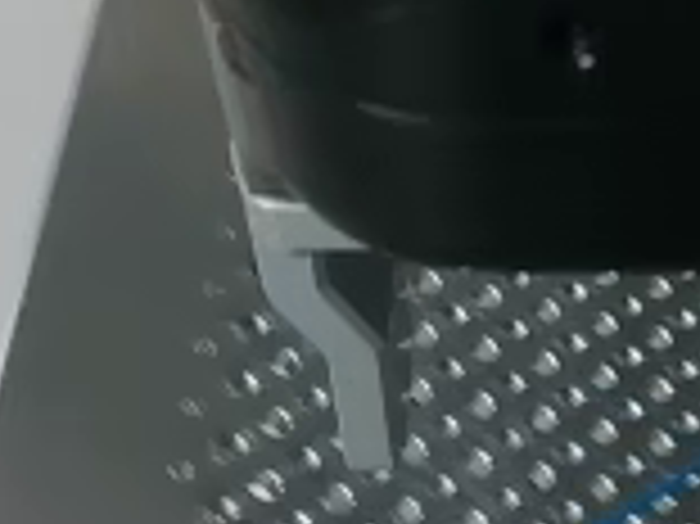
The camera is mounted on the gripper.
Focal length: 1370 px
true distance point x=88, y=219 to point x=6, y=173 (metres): 0.03
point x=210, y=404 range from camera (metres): 0.39
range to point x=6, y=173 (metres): 0.43
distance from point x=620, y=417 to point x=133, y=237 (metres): 0.16
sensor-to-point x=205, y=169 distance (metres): 0.43
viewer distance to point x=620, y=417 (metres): 0.42
